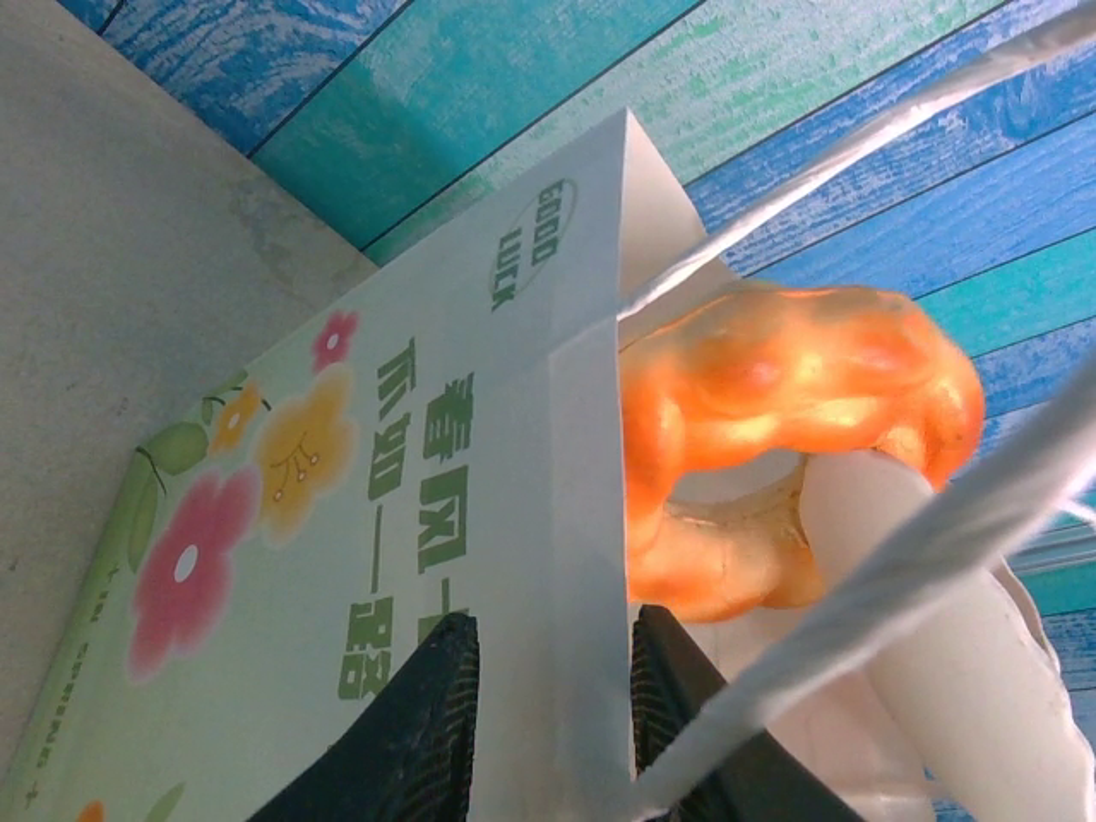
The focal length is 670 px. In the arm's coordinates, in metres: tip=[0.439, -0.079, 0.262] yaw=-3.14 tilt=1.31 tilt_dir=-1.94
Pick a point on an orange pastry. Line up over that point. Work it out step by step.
Orange pastry: at (793, 369)
Spot straight below the gripper: left of the image
Gap right in the image: about 0.019 m
Gap up in the image: about 0.045 m
Image right, in the arm's axes = (cos(yaw), sin(yaw)) = (cos(-3.14), sin(-3.14)) = (-1.000, -0.002)
Image up, in the arm's axes = (-sin(yaw), cos(yaw)) = (0.002, -1.000)
Move = gap right * image right + gap up * image up = 0.019 * (-1.000, -0.002) + 0.045 * (0.002, -1.000) = (-0.019, -0.045) m
Target = tip + move = (0.439, -0.079) + (-0.019, -0.045) = (0.420, -0.124) m
Length of the move = sqrt((-0.019)^2 + (-0.045)^2) = 0.049 m
Lined up to begin with (within 0.02 m)? 0.049 >= 0.02, so no
